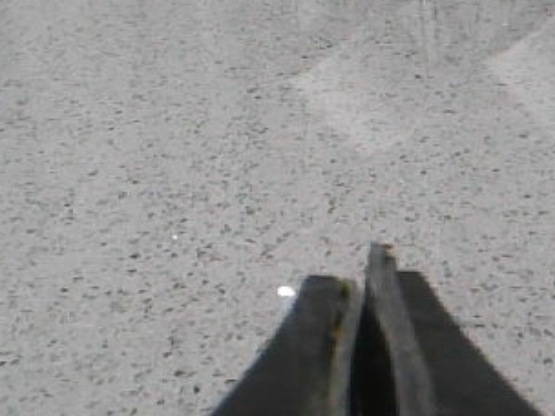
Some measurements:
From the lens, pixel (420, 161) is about 0.297 metres away.
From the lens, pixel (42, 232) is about 0.278 metres away.
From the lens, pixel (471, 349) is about 0.096 metres away.
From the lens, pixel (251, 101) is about 0.346 metres away.
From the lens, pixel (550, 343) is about 0.217 metres away.
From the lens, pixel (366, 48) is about 0.386 metres away.
